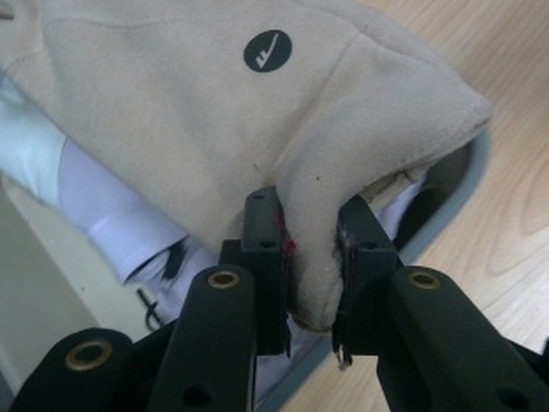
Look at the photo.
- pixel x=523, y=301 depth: 18 centimeters
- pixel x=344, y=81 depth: 12 centimeters
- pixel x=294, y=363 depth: 9 centimeters
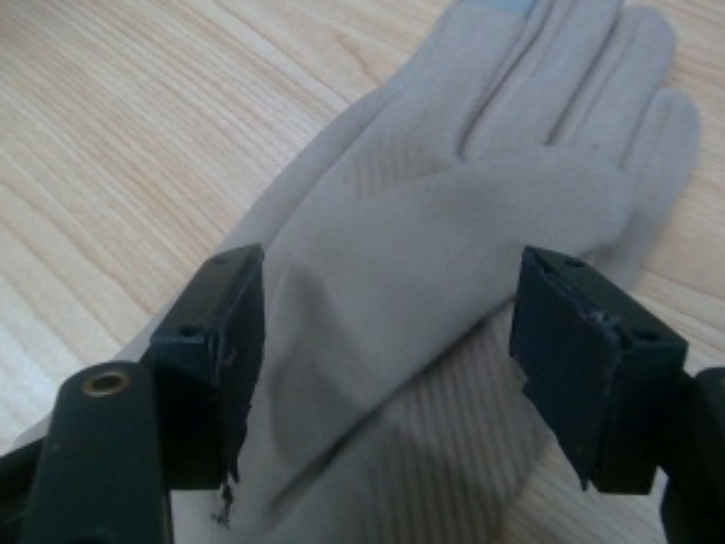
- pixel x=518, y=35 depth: 13 centimeters
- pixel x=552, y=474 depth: 10 centimeters
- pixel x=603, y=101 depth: 12 centimeters
